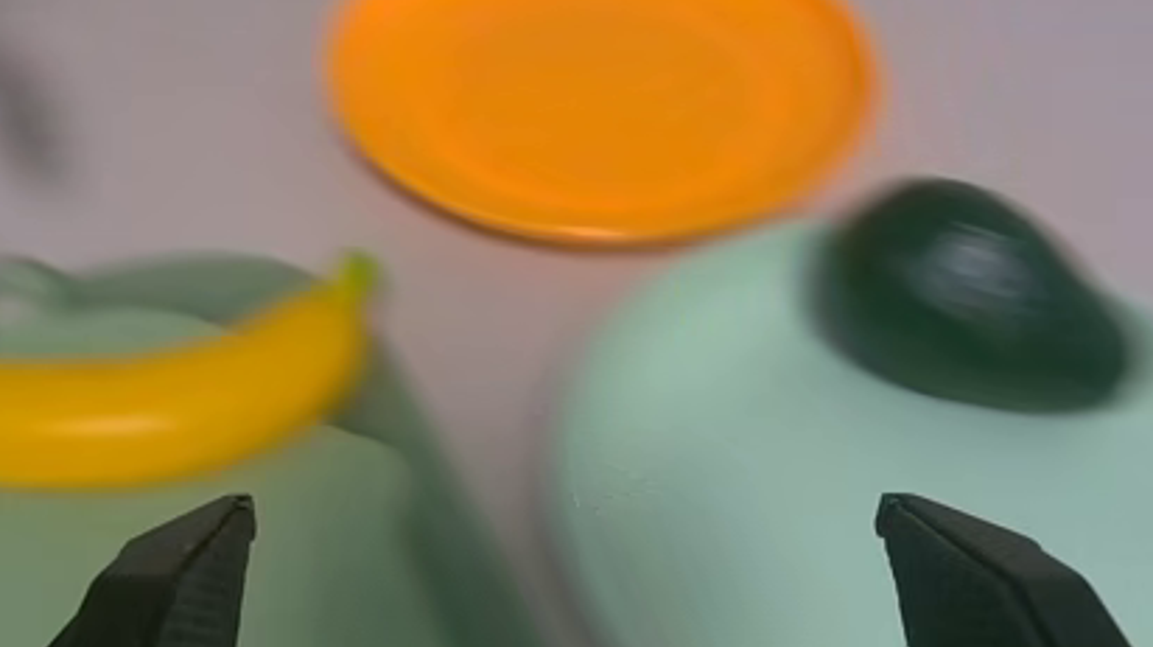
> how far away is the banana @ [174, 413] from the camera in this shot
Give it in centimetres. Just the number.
29.3
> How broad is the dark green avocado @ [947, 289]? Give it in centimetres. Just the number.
5.6
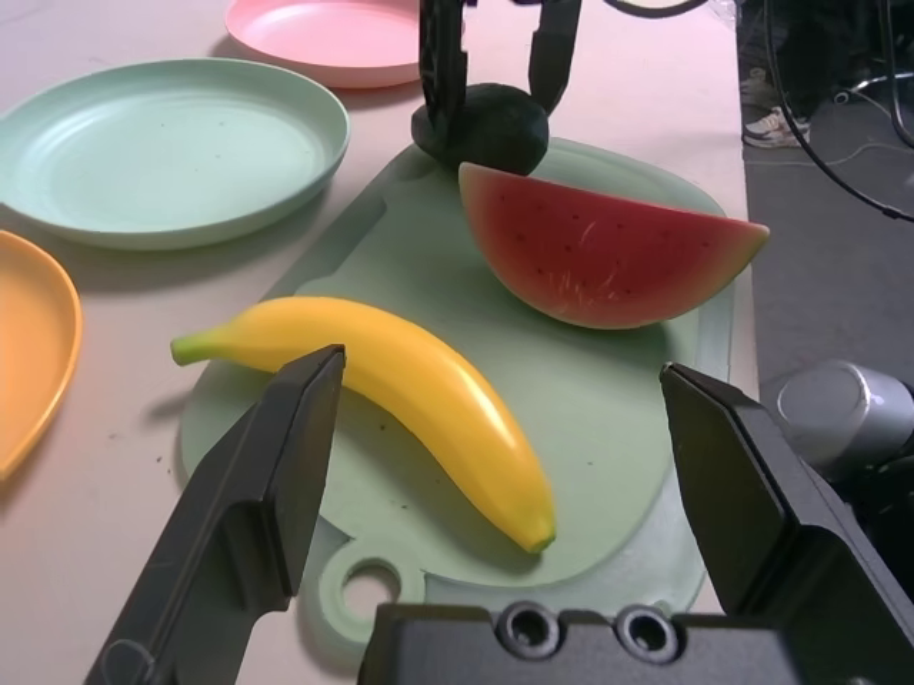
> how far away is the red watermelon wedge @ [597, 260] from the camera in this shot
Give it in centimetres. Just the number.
24.1
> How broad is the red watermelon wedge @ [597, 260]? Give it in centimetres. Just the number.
5.8
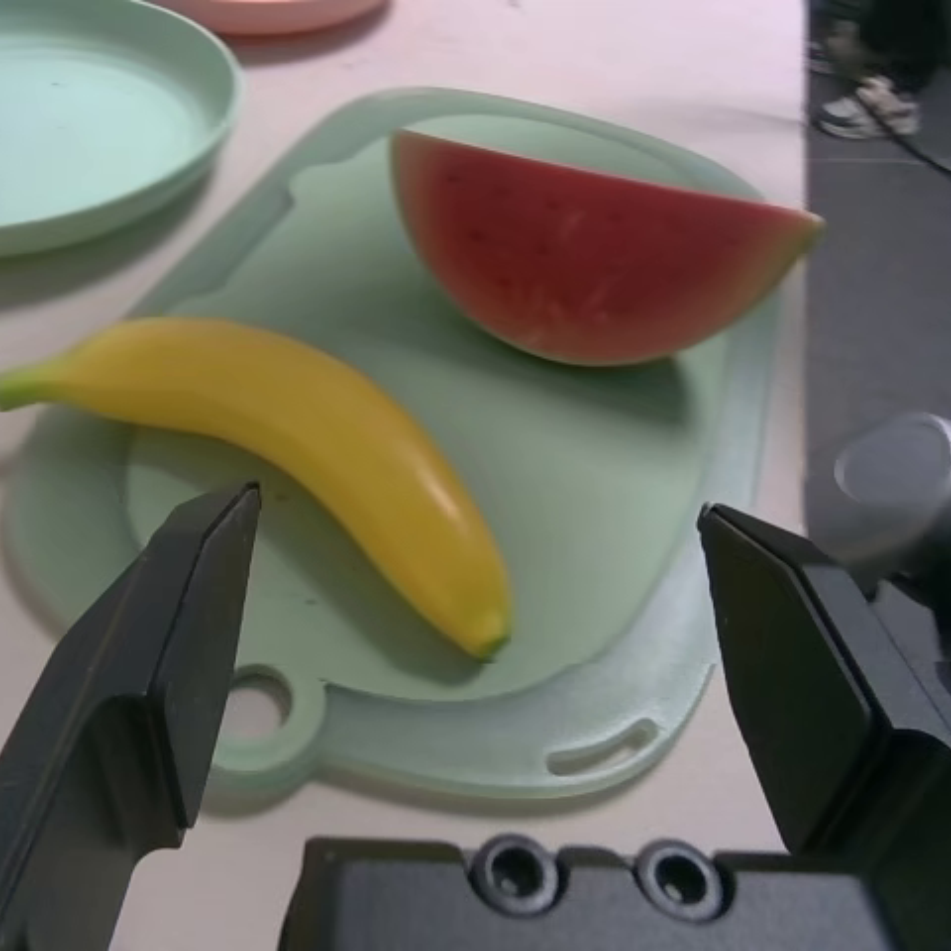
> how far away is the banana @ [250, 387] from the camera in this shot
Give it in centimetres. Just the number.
21.6
